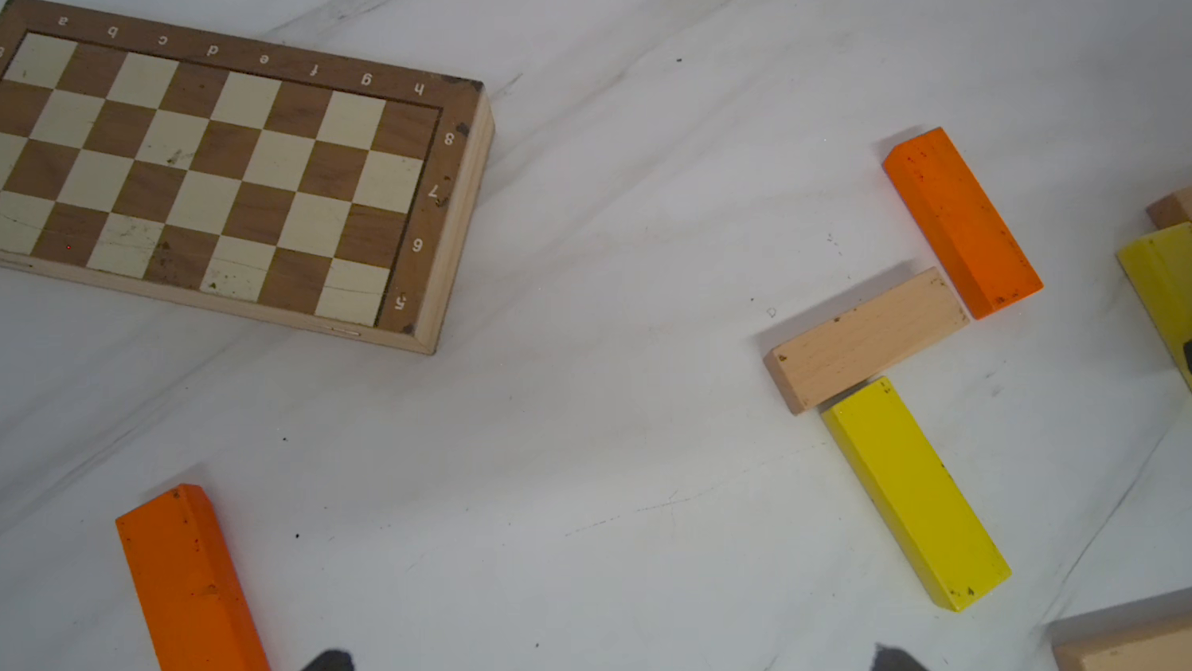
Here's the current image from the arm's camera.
Q1. Need the closer of the chequered board near (184, 170) and the orange block near (210, 656) to the camera.
A1. The orange block

Q2. Width of the yellow plank near (959, 563) please. Roughly is fine.
A2. 32mm

Q3. What distance is there between the orange block near (210, 656) and the chequered board near (184, 170)? Roughly is fine.
A3. 193mm

